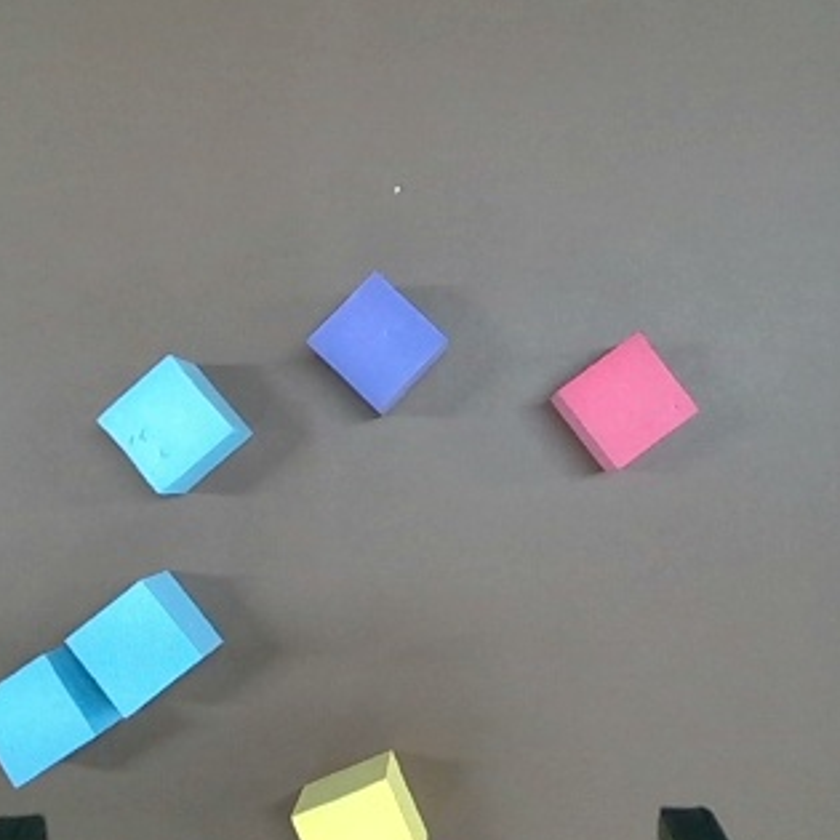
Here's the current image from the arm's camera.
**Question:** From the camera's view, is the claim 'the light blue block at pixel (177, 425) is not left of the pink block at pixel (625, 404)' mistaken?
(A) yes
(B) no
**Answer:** (A) yes

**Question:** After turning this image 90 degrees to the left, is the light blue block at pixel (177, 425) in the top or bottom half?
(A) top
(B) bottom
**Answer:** (B) bottom

